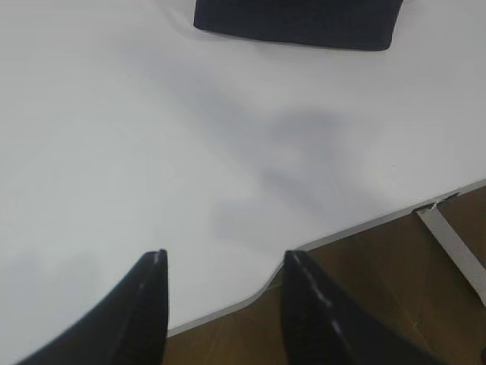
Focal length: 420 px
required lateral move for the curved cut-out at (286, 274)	right
